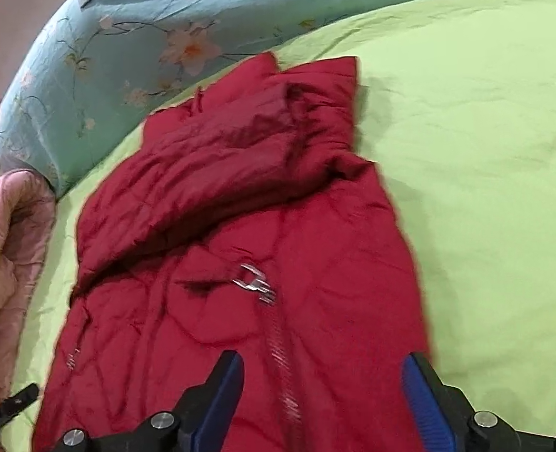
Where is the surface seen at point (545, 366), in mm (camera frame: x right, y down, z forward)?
(129, 65, 106)

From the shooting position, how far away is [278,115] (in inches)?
11.22

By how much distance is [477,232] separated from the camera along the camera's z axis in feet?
0.606

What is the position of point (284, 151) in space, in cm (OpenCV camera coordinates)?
(0.4, -6.1, 26.2)

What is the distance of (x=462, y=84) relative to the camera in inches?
11.02

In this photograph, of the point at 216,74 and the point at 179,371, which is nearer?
the point at 179,371

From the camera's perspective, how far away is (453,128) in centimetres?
25.4

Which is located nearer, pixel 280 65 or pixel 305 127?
pixel 305 127

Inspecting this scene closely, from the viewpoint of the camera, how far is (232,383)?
0.098m

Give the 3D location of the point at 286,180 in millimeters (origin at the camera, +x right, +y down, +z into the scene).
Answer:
(7, -36, 259)

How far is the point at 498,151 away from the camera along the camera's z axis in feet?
0.698

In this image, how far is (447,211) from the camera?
20.8 cm

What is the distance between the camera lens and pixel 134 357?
267 millimetres

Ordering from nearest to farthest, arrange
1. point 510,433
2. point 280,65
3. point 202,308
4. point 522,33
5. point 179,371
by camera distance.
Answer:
point 510,433 < point 179,371 < point 202,308 < point 522,33 < point 280,65

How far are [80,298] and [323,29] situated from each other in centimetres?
55.8

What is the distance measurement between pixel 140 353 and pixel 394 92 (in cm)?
37.4

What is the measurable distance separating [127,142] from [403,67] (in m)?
0.559

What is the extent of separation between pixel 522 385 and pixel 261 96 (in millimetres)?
310

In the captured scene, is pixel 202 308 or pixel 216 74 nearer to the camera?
pixel 202 308

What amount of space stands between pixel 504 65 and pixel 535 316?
11.51 inches

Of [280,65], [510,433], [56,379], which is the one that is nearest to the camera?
[510,433]

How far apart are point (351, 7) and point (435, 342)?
0.517 m

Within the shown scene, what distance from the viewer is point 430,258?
0.631 feet
